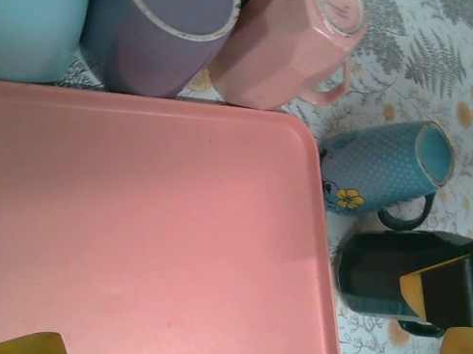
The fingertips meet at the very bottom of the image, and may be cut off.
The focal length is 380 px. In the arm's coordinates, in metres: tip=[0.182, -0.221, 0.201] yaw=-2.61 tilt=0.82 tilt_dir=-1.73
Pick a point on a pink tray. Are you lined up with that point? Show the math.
Pink tray: pixel (126, 219)
Going straight down, the gripper lands at: (93, 299)
Offset right in the image ≈ 0.019 m
Offset up in the image ≈ 0.054 m
Image right, in the arm's axes = (cos(yaw), sin(yaw)) = (cos(-2.61), sin(-2.61)) = (-0.862, -0.507)
Image up, in the arm's axes = (-sin(yaw), cos(yaw)) = (0.507, -0.862)
Move = offset right · image right + offset up · image up = 0.019 · (-0.862, -0.507) + 0.054 · (0.507, -0.862) = (0.011, -0.056) m
Goal = tip + move = (0.182, -0.221) + (0.011, -0.056) = (0.193, -0.277) m
Distance to move = √(0.011² + (-0.056)²) = 0.057 m
Lined up (within 0.02 m)? 0.057 ≥ 0.02, so no
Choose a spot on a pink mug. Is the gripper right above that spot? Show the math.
Pink mug: pixel (291, 45)
Going straight down, the gripper lands at: (93, 299)
Offset right in the image ≈ 0.098 m
Offset up in the image ≈ 0.164 m
Image right, in the arm's axes = (cos(yaw), sin(yaw)) = (cos(-2.61), sin(-2.61)) = (-0.862, -0.507)
Image up, in the arm's axes = (-sin(yaw), cos(yaw)) = (0.507, -0.862)
Move = offset right · image right + offset up · image up = 0.098 · (-0.862, -0.507) + 0.164 · (0.507, -0.862) = (-0.001, -0.191) m
Goal = tip + move = (0.182, -0.221) + (-0.001, -0.191) = (0.181, -0.412) m
Distance to move = √((-0.001)² + (-0.191)²) = 0.191 m
Lined up (within 0.02 m)? 0.191 ≥ 0.02, so no
